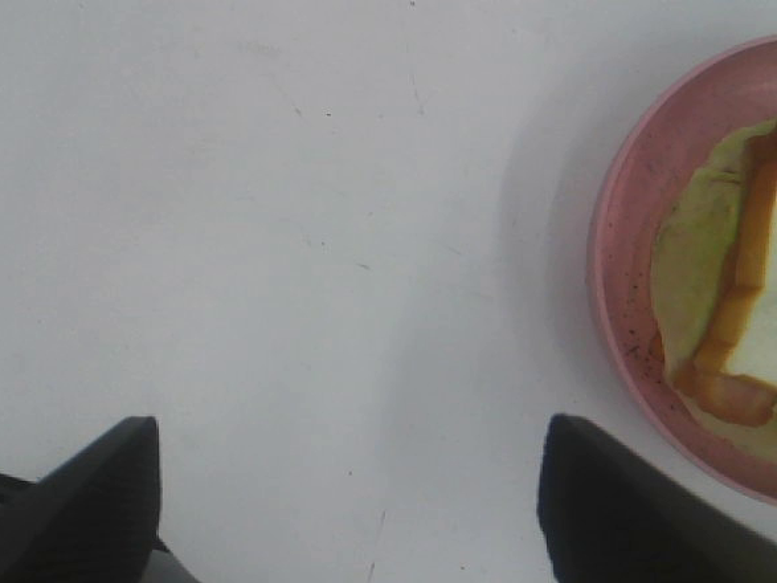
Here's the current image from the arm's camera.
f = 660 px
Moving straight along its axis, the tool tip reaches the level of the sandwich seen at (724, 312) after 5.8 inches.
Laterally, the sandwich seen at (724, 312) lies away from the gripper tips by 6.1 inches right.
